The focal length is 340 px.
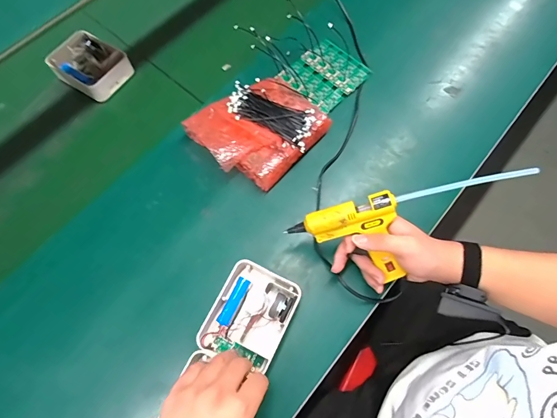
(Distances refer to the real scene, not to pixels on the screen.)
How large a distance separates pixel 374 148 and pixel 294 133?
0.148 metres

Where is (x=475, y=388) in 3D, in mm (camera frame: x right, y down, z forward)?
(224, 204, 384)

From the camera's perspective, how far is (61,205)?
23.27 inches

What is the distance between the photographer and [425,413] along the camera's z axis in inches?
15.81

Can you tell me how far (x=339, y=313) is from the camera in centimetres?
47.6

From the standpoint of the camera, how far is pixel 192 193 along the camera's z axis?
572mm

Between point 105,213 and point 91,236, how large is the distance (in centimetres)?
4.5

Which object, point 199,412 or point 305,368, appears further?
point 305,368

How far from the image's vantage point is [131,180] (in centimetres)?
61.2

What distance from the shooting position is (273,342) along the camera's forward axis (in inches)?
17.45

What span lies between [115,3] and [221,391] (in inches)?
38.11

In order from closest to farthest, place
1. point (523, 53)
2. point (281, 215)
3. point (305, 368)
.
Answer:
point (305, 368) < point (281, 215) < point (523, 53)

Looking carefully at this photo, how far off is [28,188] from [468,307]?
713mm

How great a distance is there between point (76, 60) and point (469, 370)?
812mm

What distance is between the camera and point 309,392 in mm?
432

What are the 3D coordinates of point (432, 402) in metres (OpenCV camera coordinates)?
(0.187, 0.234, 0.408)

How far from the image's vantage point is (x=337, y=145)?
0.594 meters

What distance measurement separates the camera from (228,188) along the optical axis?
0.549 meters

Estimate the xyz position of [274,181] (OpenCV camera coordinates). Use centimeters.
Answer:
(-0.6, -4.3, 54.2)

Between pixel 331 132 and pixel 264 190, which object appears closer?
pixel 264 190

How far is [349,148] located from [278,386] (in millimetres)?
385

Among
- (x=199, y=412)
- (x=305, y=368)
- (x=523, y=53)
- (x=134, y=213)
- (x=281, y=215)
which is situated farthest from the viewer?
(x=523, y=53)
